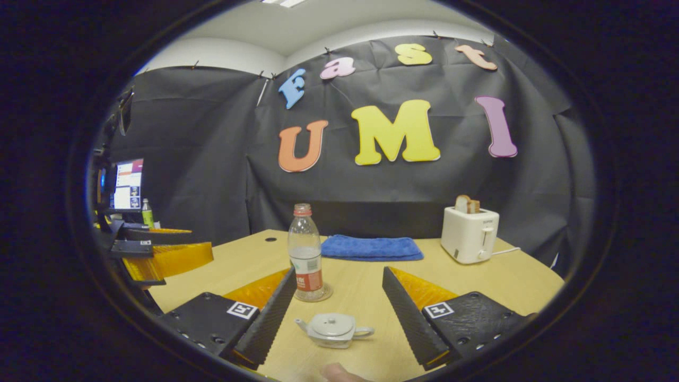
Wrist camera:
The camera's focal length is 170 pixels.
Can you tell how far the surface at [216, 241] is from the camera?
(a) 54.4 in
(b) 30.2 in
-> (b) 30.2 in
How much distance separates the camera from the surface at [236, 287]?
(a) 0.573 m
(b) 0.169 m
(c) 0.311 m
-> (c) 0.311 m
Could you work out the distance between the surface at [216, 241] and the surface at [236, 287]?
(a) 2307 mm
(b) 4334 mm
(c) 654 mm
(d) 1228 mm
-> (c) 654 mm
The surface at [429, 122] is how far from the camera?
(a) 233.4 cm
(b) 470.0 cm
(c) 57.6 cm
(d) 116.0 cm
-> (c) 57.6 cm
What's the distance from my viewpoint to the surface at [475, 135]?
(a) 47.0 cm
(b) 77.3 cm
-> (a) 47.0 cm
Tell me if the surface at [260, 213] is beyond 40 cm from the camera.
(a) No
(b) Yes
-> (b) Yes
